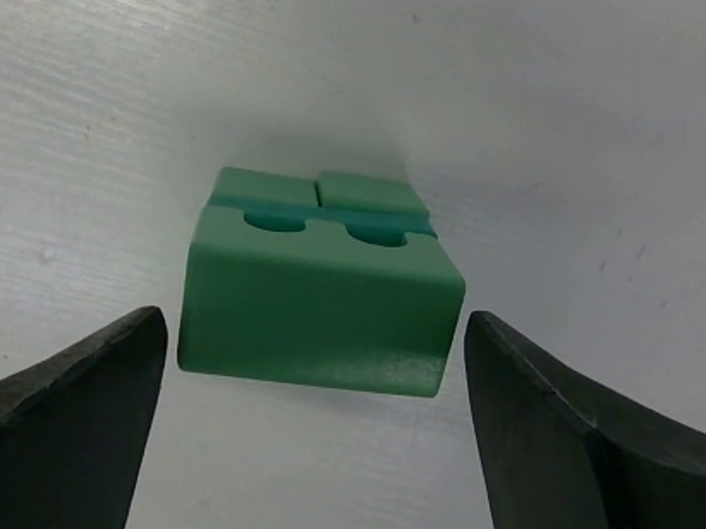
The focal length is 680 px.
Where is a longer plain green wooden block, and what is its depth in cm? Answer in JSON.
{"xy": [313, 304], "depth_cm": 14.1}
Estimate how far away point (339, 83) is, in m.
0.201
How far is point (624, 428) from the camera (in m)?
0.083
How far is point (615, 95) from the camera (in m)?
0.210
